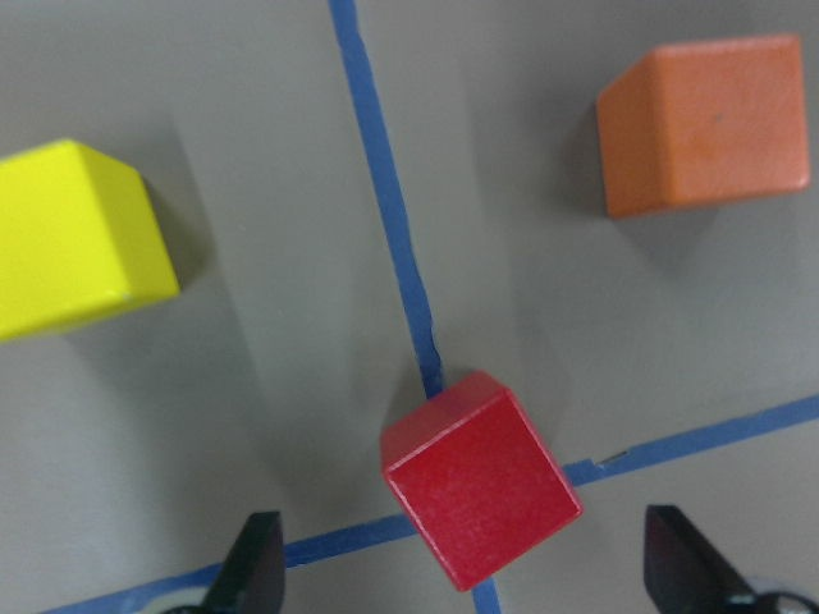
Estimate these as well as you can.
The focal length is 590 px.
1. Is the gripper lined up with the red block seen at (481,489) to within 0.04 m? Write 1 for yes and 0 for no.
1
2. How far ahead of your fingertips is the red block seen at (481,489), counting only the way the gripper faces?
It's 0.049 m.
